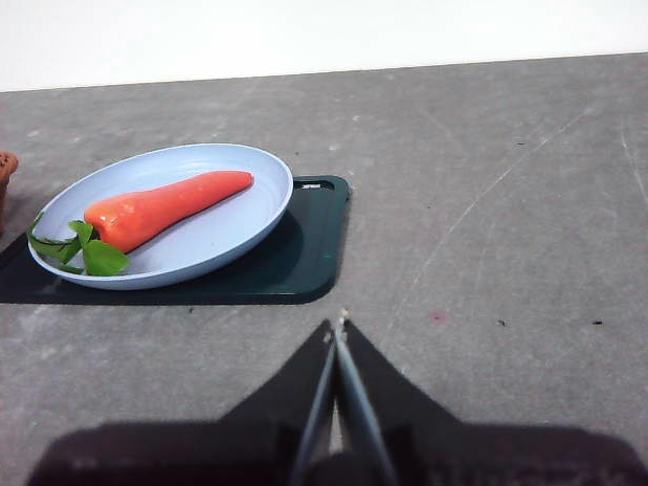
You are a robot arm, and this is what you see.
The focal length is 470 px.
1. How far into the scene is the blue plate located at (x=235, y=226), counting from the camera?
379 millimetres
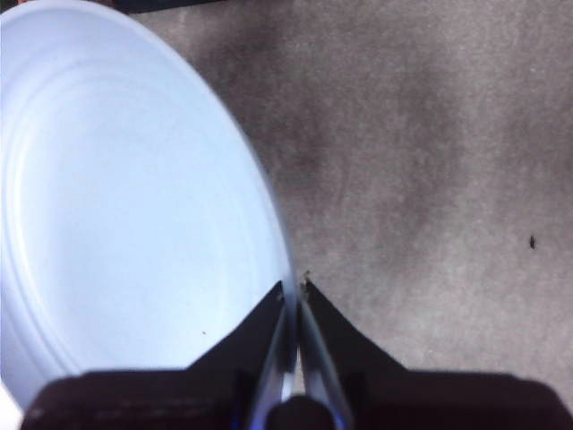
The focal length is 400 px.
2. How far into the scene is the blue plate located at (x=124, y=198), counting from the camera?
174 millimetres
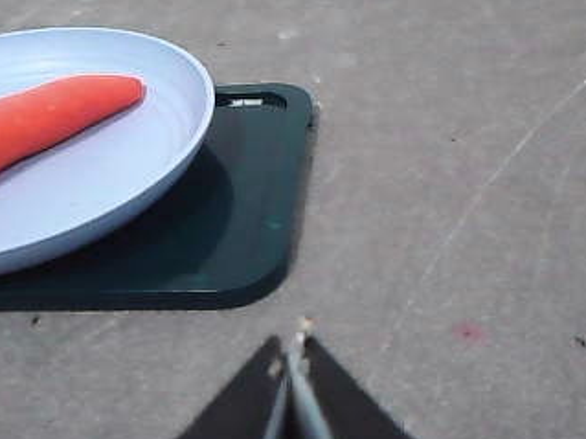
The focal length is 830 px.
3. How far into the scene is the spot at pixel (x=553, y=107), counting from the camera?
403 millimetres
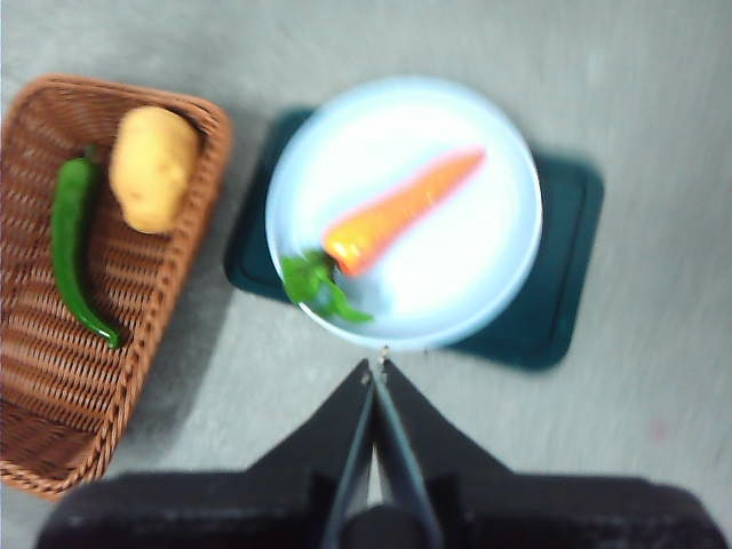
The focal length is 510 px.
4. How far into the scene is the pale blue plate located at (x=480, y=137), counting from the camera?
392 millimetres
